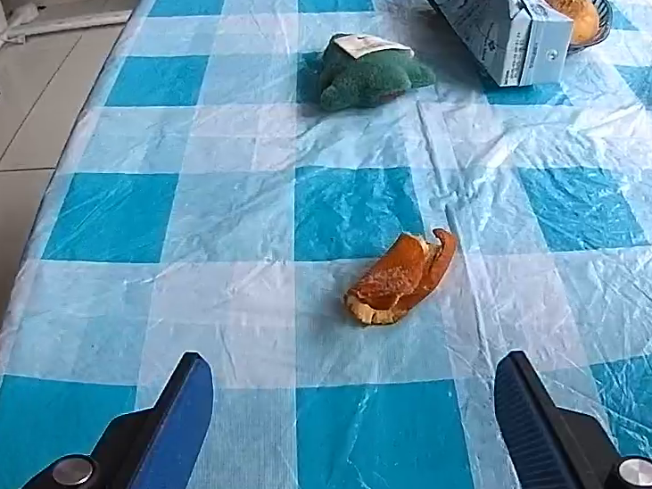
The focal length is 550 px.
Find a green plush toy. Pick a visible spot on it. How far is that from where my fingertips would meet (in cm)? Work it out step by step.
Where the fingertips would meet: at (348, 366), depth ≈ 13.1 cm
Green plush toy: at (360, 71), depth ≈ 27.6 cm
Forward = object depth − fingertip depth = 27.6 − 13.1 = 14.5 cm
Right of the fingertips ≈ 0.6 cm
Down from the fingertips ≈ -11.2 cm
Distance = √(forward² + right² + down²) = √(14.5² + 0.6² + (-11.2)²) = 18.3 cm
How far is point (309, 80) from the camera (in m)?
0.310
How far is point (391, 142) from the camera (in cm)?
27.2
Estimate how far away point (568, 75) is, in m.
0.331
